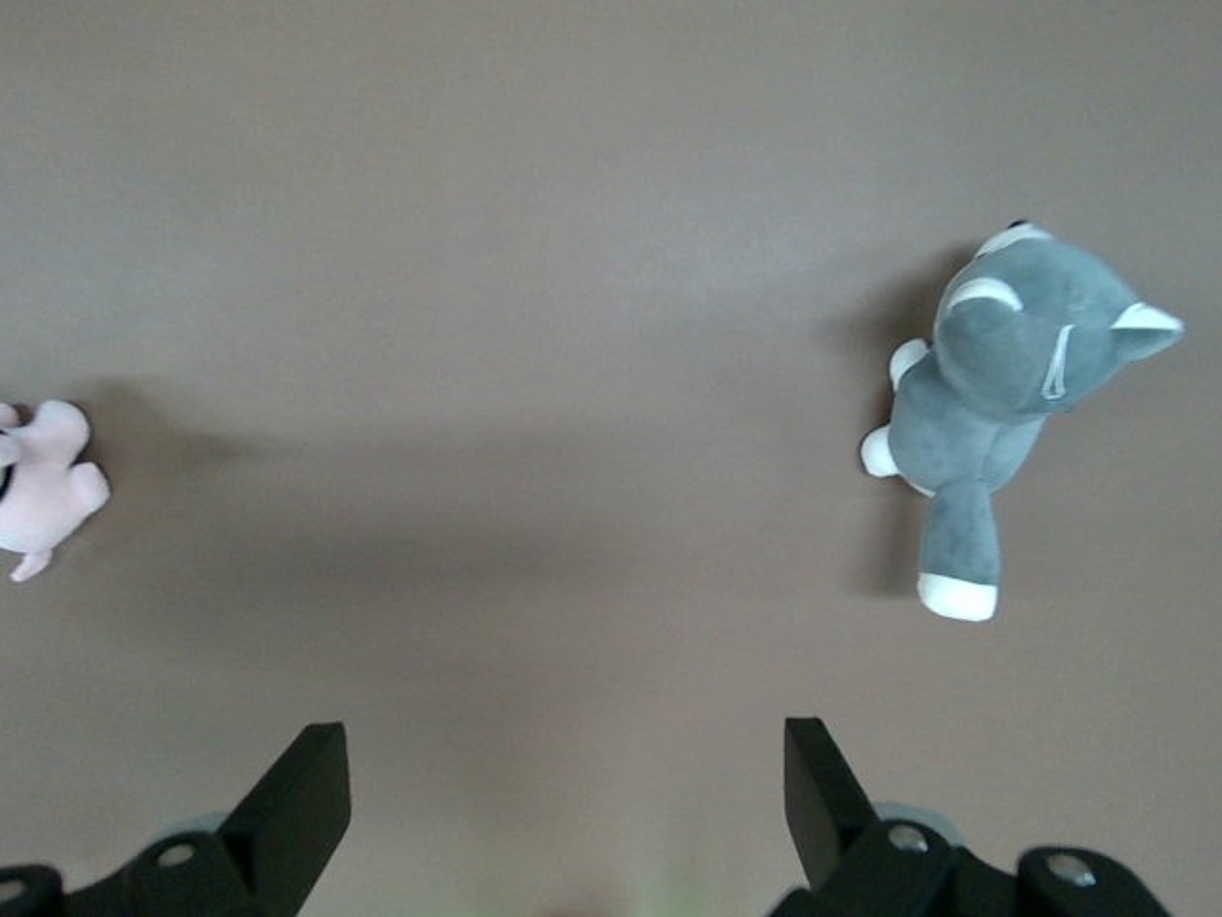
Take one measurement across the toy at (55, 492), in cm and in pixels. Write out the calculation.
True size ~ 11.8 cm
Opposite edges: (55, 402), (55, 547)
Apparent size = 547 - 402 = 145 px
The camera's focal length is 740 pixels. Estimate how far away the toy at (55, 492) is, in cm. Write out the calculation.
Depth = focal length * true size / apparent size = 740 * 11.8 / 145 = 60.2 cm
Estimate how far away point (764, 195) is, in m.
0.58
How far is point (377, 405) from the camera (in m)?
0.61
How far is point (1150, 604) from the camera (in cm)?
63.1
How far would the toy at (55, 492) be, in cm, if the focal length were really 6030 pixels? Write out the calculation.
Depth = focal length * true size / apparent size = 6030 * 11.8 / 145 = 490.7 cm
